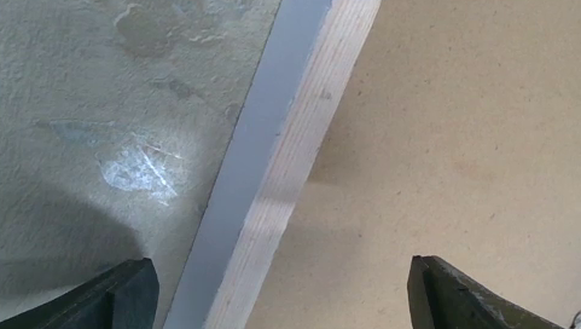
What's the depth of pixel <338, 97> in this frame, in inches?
Roughly 5.9 inches
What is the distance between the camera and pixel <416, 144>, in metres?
Roughly 0.187 metres
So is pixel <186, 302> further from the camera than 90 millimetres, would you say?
Yes
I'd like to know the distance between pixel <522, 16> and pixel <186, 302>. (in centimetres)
Roughly 15.4 centimetres
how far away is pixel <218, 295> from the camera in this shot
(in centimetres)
Roughly 15.6 centimetres
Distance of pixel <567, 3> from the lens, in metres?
Roughly 0.196 metres
